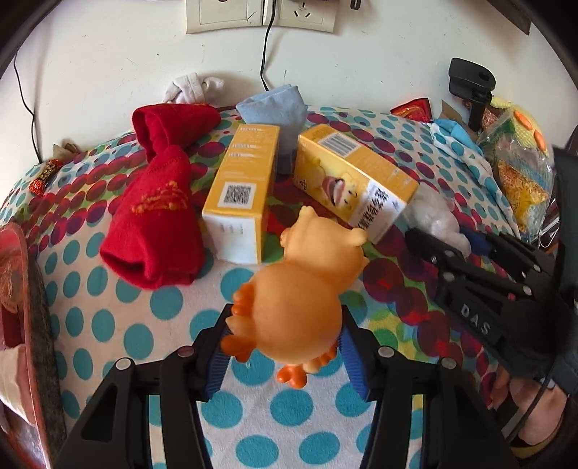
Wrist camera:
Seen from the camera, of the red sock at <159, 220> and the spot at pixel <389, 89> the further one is the spot at pixel <389, 89>.
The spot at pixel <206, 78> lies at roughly 18 centimeters from the camera.
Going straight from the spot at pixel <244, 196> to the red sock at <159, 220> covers 4 centimeters.
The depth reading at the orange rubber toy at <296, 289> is 9 centimeters.
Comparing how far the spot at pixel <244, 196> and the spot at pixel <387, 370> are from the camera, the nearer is the spot at pixel <387, 370>.
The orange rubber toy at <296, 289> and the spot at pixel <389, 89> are 34 centimeters apart.
